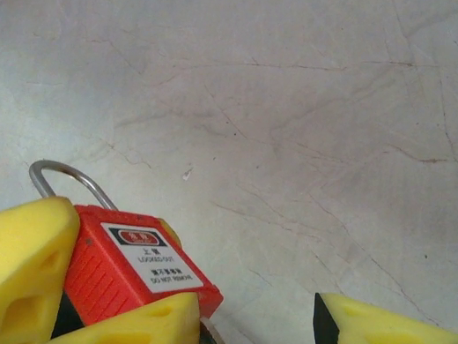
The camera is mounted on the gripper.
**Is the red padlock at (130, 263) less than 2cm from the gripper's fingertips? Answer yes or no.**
no

